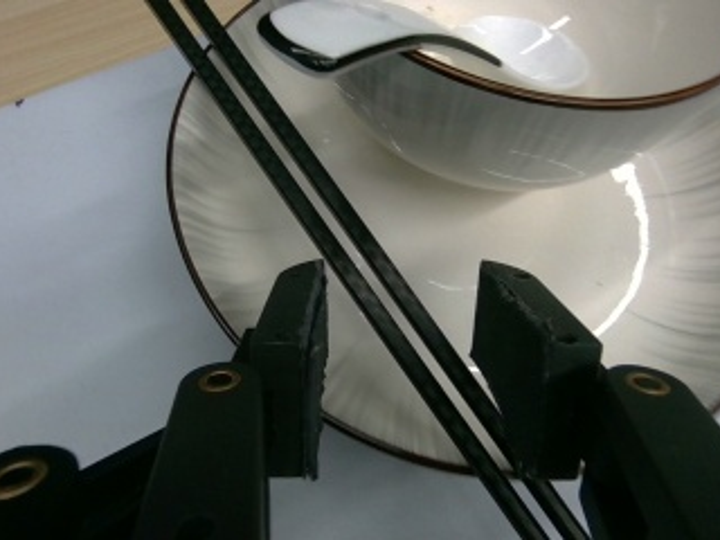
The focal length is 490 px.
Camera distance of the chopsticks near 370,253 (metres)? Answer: 0.11 metres
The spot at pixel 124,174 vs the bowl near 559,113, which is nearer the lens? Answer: the bowl near 559,113
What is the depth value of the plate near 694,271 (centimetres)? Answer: 15 centimetres
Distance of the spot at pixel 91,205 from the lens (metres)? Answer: 0.16 metres
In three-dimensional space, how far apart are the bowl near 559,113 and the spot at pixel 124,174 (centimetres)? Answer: 14 centimetres
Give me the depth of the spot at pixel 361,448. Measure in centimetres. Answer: 14 centimetres
